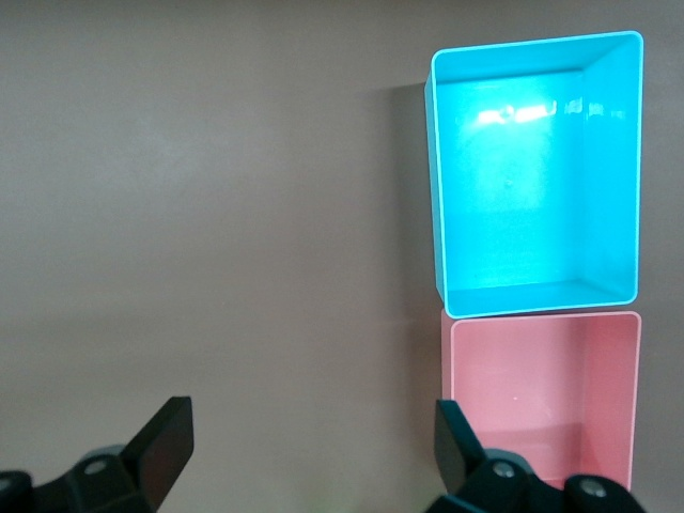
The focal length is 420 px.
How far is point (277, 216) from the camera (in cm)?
60.2
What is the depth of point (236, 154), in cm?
58.9
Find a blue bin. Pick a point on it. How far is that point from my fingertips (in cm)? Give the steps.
Where the fingertips would meet: at (317, 408), depth ≈ 16.4 cm
Blue bin: at (535, 120), depth ≈ 57.7 cm
Ahead = object depth - fingertip depth = 57.7 - 16.4 = 41.3 cm
Right of the fingertips ≈ 27.9 cm
Down from the fingertips ≈ -25.4 cm
Total distance = √(ahead² + right² + down²) = √(41.3² + 27.9² + (-25.4)²) = 55.9 cm
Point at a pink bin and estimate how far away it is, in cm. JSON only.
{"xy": [542, 385], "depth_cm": 63.6}
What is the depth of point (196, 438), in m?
0.659
